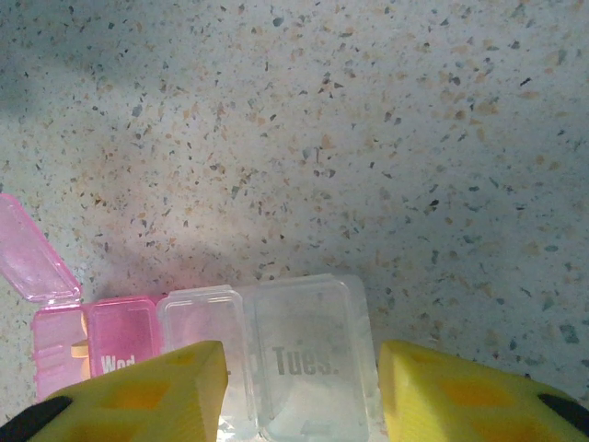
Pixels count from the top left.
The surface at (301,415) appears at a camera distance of 9.0cm.
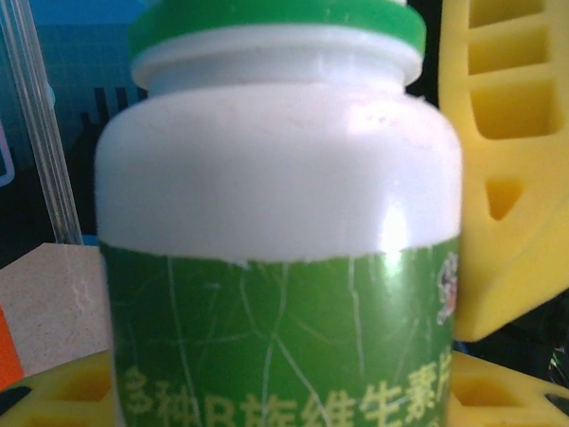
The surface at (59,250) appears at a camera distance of 71.4cm.
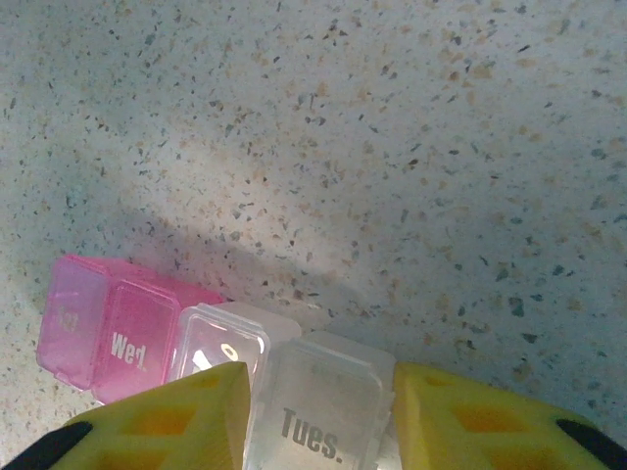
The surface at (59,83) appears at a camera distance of 16.5cm.
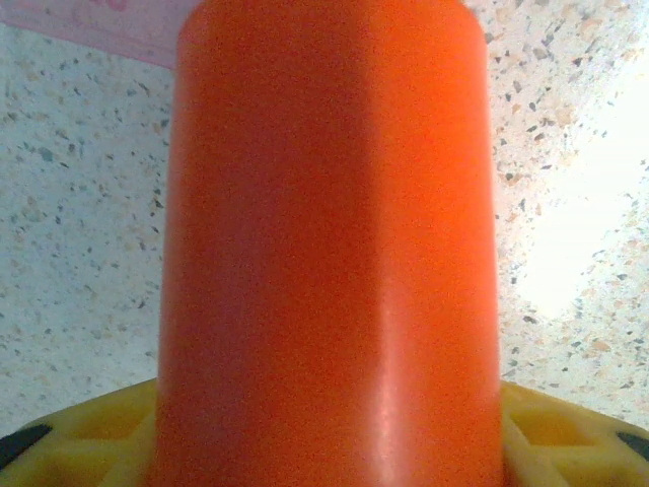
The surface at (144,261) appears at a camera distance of 13.6cm.
